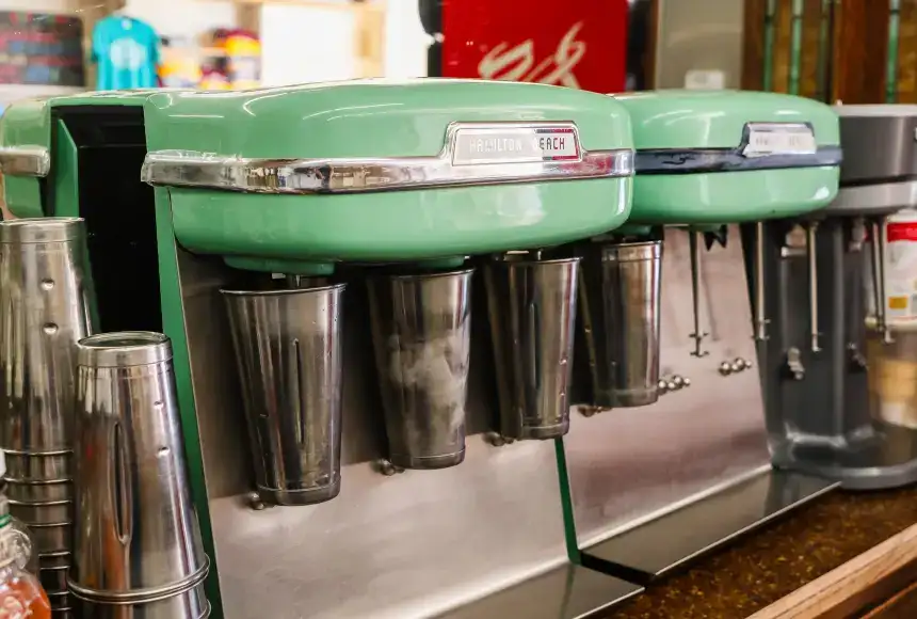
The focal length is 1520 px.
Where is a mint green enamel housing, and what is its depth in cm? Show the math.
Pixel: (383, 136)
Edge pixels: (148, 144), (630, 178)
Apparent size = √((630 - 148)² + (178 - 144)²) = 483 px
Actual size ≈ 31.7 cm
Depth = focal length · actual size / apparent size = 1520 · 31.7 / 483 = 99.8 cm
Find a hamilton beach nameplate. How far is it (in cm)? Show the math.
Pixel: (514, 143)
Edge pixels: (451, 144), (578, 142)
Apparent size = √((578 - 451)² + (144 - 142)²) = 127 px
Actual size ≈ 8.6 cm
Depth = focal length · actual size / apparent size = 1520 · 8.6 / 127 = 102.9 cm
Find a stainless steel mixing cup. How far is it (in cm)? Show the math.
Pixel: (132, 475)
Edge pixels: (124, 332), (139, 601)
Apparent size = √((139 - 124)² + (601 - 332)²) = 269 px
Actual size ≈ 17.2 cm
Depth = focal length · actual size / apparent size = 1520 · 17.2 / 269 = 97.2 cm
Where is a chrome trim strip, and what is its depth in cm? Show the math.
Pixel: (384, 170)
Edge pixels: (141, 178), (631, 157)
Apparent size = √((631 - 141)² + (178 - 157)²) = 490 px
Actual size ≈ 32.1 cm
Depth = focal length · actual size / apparent size = 1520 · 32.1 / 490 = 99.6 cm
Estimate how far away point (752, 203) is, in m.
1.306
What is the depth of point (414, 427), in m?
1.146
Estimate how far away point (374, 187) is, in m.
0.974
